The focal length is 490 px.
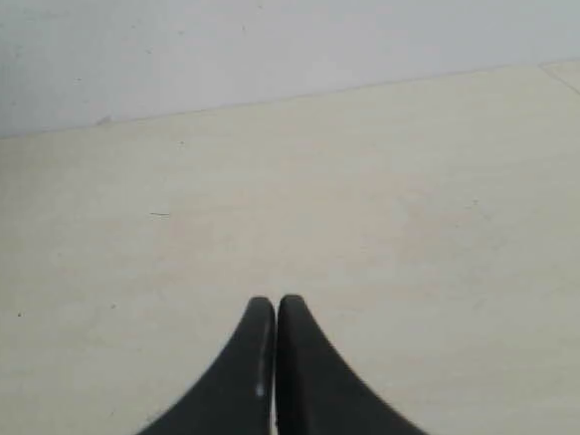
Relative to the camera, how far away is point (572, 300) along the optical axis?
13.10 inches

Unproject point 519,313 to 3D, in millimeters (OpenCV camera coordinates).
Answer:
(150, 62, 330)

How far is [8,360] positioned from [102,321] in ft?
0.220

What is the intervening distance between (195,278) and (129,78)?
347 mm

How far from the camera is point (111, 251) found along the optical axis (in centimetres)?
43.7

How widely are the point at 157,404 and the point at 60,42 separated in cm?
47.8

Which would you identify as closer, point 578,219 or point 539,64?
point 578,219

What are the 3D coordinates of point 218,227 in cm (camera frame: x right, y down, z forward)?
(-6.5, 0.9, 44.5)

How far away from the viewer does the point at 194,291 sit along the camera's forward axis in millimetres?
383

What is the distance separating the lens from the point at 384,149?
517 millimetres

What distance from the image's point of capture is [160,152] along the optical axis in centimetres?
57.5

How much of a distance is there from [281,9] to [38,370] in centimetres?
45.7

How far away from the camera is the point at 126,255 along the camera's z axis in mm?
429

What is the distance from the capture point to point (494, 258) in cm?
37.2

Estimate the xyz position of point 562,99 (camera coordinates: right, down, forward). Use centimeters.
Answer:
(30.4, -13.3, 55.6)

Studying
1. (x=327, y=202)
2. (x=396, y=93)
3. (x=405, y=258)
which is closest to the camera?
(x=405, y=258)

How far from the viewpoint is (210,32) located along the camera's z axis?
593mm

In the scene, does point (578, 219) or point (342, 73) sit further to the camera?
point (342, 73)

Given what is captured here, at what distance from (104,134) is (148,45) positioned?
0.130m

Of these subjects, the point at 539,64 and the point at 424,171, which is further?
the point at 539,64

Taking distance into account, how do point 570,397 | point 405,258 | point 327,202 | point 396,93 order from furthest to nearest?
point 396,93 > point 327,202 > point 405,258 > point 570,397

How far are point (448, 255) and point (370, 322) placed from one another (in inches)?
3.49

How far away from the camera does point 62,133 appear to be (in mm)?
652
